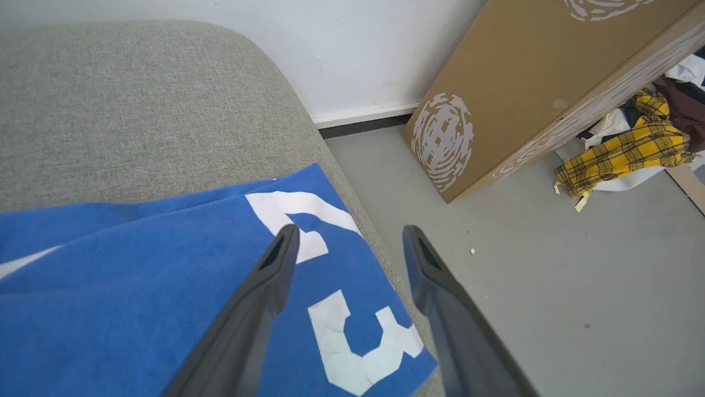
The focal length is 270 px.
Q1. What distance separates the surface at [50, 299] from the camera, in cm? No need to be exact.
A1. 10 centimeters or so.

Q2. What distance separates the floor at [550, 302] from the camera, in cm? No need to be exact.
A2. 65 centimeters or so.

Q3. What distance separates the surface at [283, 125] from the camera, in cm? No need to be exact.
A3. 23 centimeters or so.

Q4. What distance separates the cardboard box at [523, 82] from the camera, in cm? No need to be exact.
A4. 47 centimeters or so.

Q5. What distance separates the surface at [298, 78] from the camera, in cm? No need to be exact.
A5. 50 centimeters or so.

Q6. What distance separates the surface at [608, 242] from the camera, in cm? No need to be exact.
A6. 81 centimeters or so.

